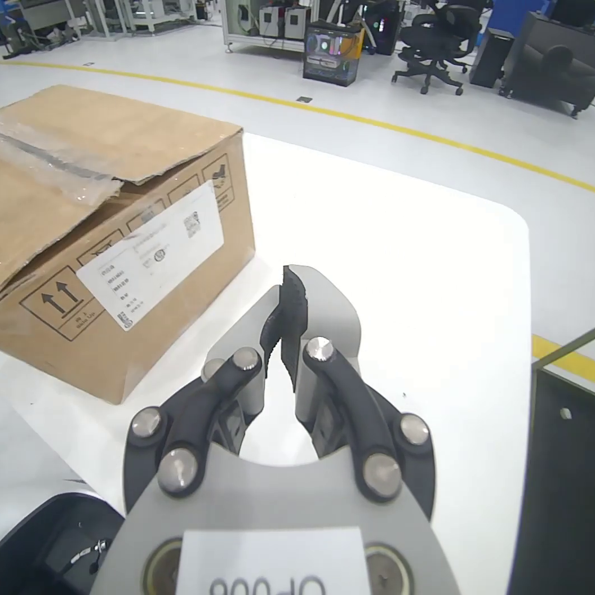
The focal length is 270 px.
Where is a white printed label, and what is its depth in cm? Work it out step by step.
Position in the image: (142, 269)
Edges: (99, 302), (218, 213)
Apparent size = sqrt((218 - 99)^2 + (302 - 213)^2) = 149 px
Physical size ≈ 12.8 cm
Distance from the camera = focal length * physical size / apparent size = 270 * 12.8 / 149 = 23.2 cm
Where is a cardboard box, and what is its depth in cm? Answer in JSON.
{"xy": [74, 278], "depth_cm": 17.2}
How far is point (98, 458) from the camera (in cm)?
23.2
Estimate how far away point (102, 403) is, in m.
0.260
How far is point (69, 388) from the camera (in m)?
0.267
